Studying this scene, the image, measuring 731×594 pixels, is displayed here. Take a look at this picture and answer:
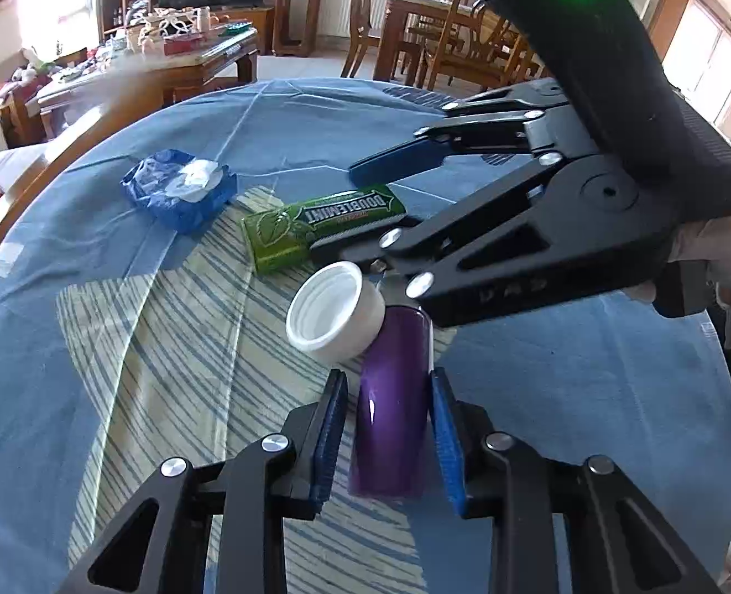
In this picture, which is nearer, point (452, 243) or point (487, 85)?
point (452, 243)

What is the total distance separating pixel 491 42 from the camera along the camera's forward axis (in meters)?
1.296

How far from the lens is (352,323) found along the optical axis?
0.352ft

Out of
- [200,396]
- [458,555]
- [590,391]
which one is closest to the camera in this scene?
[458,555]

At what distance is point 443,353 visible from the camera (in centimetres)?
13.9

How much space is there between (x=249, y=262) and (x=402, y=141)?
0.514ft

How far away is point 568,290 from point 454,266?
3.1 cm

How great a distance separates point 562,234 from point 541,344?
9.1cm

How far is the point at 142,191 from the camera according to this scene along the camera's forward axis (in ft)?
0.512

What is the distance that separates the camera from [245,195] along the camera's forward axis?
0.181 meters

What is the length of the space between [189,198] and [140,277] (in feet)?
0.150

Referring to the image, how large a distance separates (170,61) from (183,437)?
5.896 feet

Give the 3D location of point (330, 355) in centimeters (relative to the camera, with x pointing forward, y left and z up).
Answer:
(11.0, 1.2, -1.9)

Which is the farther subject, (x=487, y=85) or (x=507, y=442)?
(x=487, y=85)

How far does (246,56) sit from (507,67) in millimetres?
1569

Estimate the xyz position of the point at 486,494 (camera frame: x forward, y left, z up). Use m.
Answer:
(0.060, -0.025, -0.042)

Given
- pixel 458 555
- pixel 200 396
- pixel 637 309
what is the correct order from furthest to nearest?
pixel 637 309
pixel 200 396
pixel 458 555

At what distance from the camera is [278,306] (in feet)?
0.466

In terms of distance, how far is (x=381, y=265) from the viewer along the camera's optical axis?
0.430ft

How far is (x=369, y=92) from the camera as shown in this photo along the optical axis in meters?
0.282

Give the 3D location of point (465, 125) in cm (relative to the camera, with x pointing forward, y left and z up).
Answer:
(13.6, -4.4, 7.8)

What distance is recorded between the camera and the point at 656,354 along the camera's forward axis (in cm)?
15.1

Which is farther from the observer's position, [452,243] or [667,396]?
[667,396]
